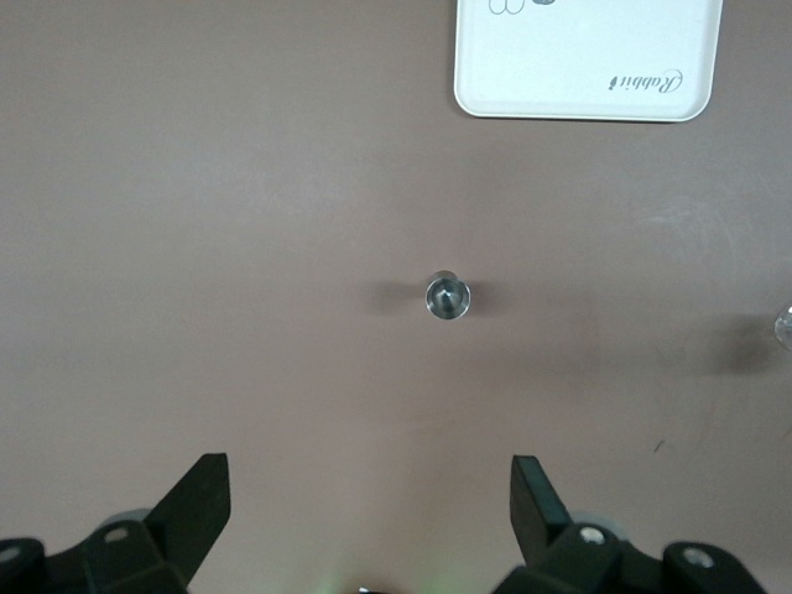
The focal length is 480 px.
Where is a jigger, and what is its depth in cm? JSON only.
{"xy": [446, 297], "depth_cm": 51.6}
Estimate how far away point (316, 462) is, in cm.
67.1
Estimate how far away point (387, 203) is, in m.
0.615
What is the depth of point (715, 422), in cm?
64.4
